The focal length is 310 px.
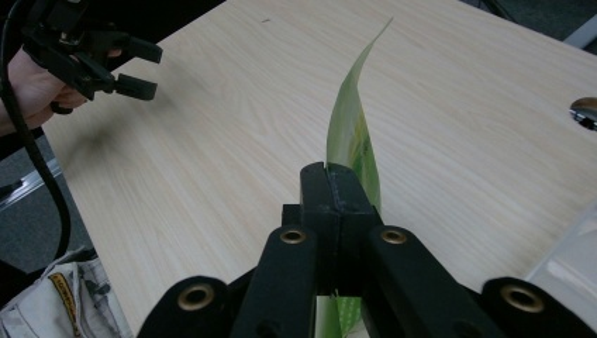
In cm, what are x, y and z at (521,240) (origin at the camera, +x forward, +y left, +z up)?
(28.3, -20.9, -6.7)

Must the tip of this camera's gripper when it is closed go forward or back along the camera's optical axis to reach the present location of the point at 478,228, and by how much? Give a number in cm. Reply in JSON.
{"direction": "forward", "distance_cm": 18.2}

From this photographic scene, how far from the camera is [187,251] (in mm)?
329

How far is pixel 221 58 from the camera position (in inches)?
18.82

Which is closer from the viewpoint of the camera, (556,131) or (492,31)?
(556,131)

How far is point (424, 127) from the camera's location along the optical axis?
0.359 meters

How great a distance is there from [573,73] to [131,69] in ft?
2.031

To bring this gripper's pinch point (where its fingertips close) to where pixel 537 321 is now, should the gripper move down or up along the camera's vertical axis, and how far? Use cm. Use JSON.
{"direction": "down", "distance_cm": 1.9}

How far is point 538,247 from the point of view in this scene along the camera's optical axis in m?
0.279

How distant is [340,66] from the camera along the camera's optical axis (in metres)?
0.429

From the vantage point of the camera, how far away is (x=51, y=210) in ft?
3.570

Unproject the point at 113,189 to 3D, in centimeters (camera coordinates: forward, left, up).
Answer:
(38.4, 23.3, -2.6)

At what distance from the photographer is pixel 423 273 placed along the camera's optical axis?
0.198ft

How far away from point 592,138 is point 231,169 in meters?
0.396

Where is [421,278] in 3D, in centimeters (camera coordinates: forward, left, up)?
(5.9, -2.4, -2.1)

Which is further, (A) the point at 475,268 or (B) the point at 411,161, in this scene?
(B) the point at 411,161

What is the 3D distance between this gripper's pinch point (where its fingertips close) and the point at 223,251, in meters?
0.242

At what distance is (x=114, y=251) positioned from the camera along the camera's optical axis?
0.341 m

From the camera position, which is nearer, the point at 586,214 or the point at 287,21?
the point at 586,214

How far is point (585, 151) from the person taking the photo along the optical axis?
0.316m

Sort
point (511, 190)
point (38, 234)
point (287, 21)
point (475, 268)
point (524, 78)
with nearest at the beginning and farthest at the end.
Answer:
point (475, 268)
point (511, 190)
point (524, 78)
point (287, 21)
point (38, 234)

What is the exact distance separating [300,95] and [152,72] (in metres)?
0.252

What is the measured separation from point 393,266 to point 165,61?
53.0 centimetres

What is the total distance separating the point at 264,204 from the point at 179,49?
32.9 centimetres

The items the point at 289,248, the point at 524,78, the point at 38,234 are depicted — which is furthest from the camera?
the point at 38,234

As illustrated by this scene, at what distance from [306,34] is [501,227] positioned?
37.0 cm

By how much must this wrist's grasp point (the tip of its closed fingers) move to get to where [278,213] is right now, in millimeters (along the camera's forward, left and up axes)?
(223, 31, -42)
